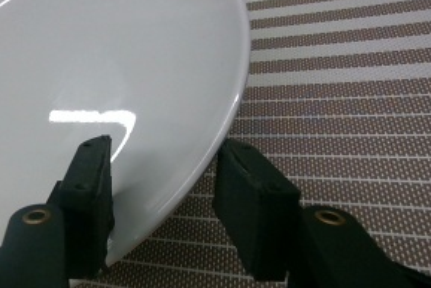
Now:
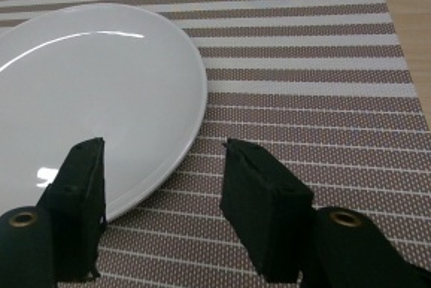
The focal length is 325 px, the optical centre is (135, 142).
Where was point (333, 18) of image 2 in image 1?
out of view
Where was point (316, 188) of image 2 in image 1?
[420, 187]
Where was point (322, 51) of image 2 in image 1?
[398, 30]
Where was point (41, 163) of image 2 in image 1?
hidden
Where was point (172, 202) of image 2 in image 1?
hidden
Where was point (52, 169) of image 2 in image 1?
hidden
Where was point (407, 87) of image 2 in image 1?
out of view
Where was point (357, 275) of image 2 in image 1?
on the gripper
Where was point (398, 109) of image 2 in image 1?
out of view
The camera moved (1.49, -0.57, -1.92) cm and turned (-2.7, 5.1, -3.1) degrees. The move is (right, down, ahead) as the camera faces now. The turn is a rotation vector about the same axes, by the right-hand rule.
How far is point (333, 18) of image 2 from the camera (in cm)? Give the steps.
In image 1: out of view, so can't triangulate
Estimated depth ≈ 24.1 cm
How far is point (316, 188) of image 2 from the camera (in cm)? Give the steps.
In image 1: (420, 187)
Lens distortion: small
Corrected for the turn = (420, 187) rotated by (2.7, -5.1, 3.1) degrees = (369, 182)
Parallax in x = 369 − 316 = 53 px
Pixels from centre = 369 − 135 = 234 px
Depth = (focal length × move right − pixels from centre × move ahead) / parallax = (325 × 1.49 − 234 × (-1.92)) / 53 = (484.25 − (-449.28)) / 53 = 933.53 / 53 = 17.6 cm
